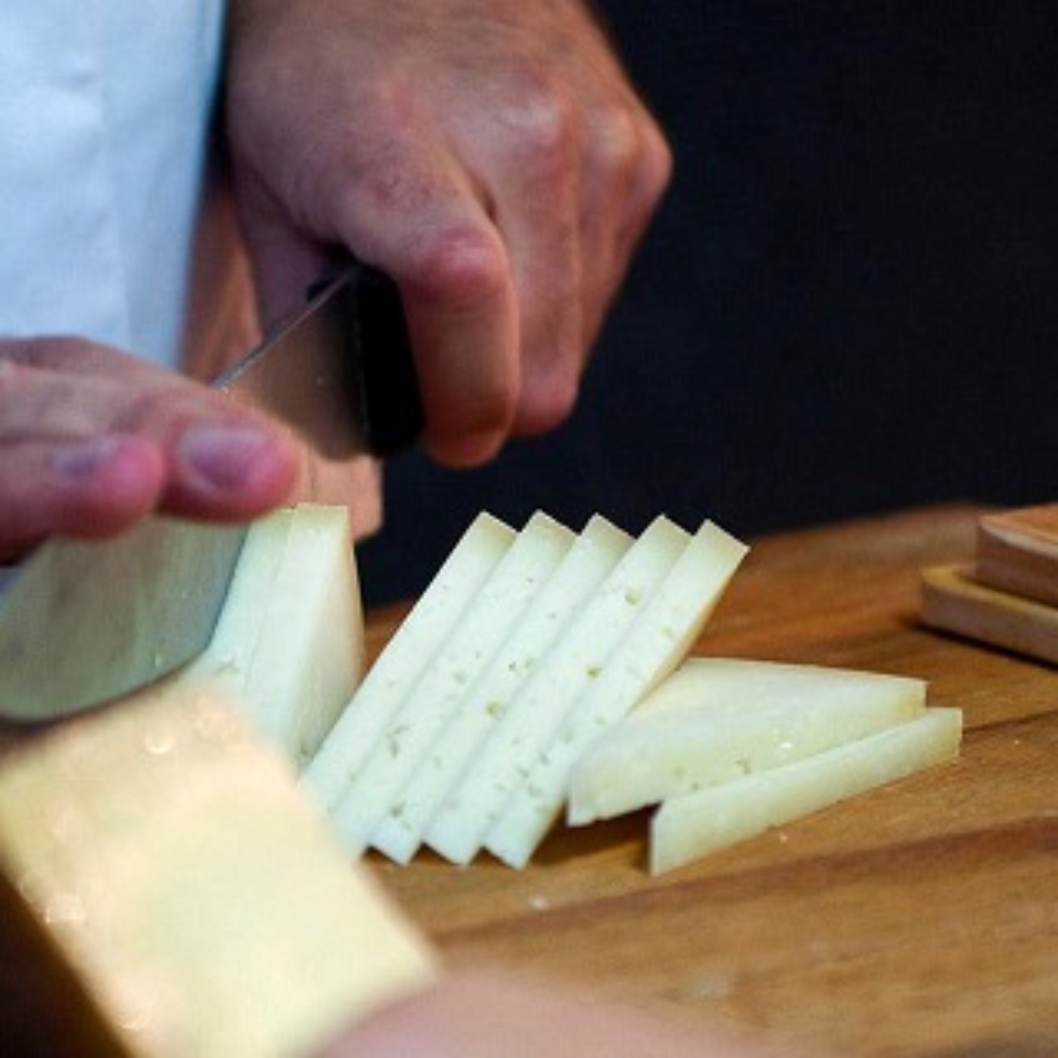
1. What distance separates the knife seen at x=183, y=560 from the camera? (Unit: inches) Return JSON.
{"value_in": 41.0}
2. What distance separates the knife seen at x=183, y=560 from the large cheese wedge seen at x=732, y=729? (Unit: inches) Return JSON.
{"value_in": 5.9}
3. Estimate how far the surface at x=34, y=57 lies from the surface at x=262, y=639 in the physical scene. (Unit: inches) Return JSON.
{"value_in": 10.5}
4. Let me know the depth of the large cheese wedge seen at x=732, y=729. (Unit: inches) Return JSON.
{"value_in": 39.9}
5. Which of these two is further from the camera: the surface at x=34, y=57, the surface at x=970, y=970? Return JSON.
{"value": "surface at x=34, y=57"}
